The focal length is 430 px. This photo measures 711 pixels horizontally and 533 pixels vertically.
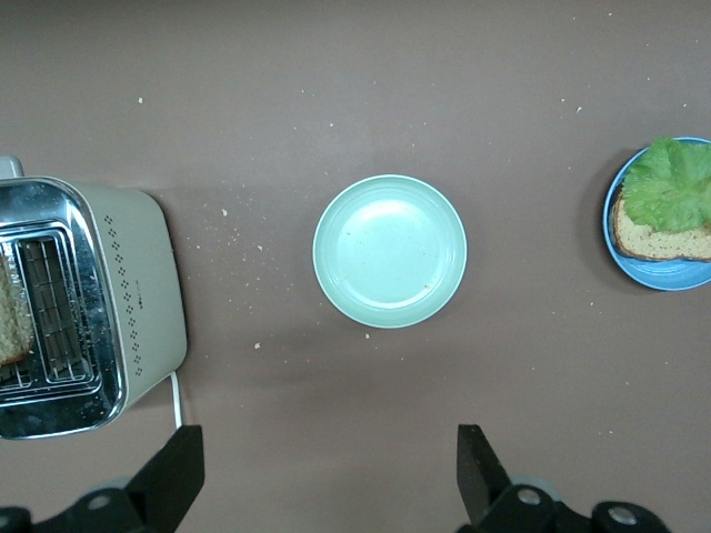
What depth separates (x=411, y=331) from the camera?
0.59 metres

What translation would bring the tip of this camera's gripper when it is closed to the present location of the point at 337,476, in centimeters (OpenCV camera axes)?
(-2.1, 23.4, 45.3)

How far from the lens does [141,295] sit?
461mm

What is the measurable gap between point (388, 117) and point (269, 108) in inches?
6.08

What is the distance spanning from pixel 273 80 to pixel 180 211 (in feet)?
0.69

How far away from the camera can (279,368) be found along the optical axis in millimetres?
597

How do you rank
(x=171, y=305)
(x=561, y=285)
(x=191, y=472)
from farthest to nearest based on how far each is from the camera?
1. (x=561, y=285)
2. (x=171, y=305)
3. (x=191, y=472)

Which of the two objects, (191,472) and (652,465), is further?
(652,465)

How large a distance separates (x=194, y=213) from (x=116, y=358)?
0.23m

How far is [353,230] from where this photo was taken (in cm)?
57.0

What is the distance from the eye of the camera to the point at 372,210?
0.57m

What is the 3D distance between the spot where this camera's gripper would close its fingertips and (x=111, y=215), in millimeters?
379

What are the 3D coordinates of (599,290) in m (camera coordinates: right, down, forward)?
(0.333, 0.027, 0.592)

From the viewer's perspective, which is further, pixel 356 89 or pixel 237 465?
pixel 237 465

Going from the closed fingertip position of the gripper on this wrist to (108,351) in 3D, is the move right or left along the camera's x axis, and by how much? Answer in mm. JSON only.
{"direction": "left", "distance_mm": 229}

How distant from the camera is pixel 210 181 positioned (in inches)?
22.26

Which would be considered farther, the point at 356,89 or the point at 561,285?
the point at 561,285

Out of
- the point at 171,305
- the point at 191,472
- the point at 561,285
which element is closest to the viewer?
the point at 191,472

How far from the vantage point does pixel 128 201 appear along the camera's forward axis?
1.577ft

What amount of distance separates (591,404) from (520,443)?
115mm

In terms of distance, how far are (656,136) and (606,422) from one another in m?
0.40

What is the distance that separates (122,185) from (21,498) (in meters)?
0.47

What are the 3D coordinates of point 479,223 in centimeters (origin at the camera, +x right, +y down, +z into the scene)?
(16.2, -6.4, 57.8)

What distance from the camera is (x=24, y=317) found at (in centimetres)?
40.6

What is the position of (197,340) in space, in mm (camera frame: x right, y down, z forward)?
(-222, 95, 590)

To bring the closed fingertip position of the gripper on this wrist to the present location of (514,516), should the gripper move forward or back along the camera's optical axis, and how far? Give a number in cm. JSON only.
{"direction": "back", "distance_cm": 6.8}

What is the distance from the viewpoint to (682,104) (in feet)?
1.86
